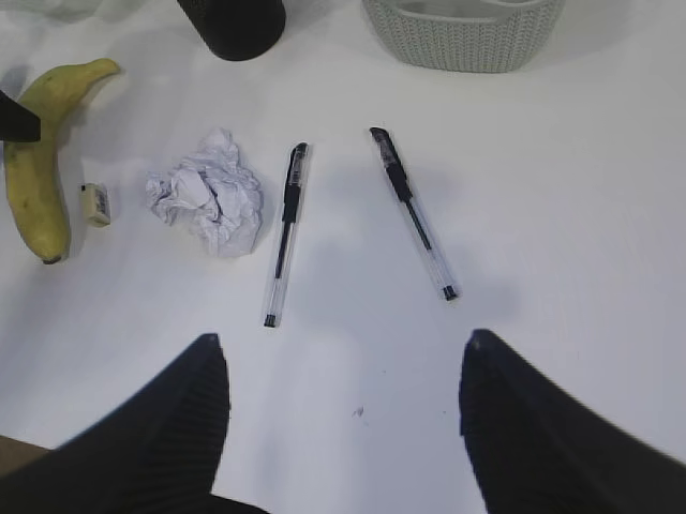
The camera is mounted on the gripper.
### Find the distance between the paper near 208,193 and the camera. (in millimetres) Roughly is fine. Just the number.
393

### With a tolerance of 46 millimeters, is the gripper pointed at the paper near 208,193? True or false?
False.

### fingers to the pen near 440,272 how far
(in millimetres) Roughly is fine. Just the number.
268

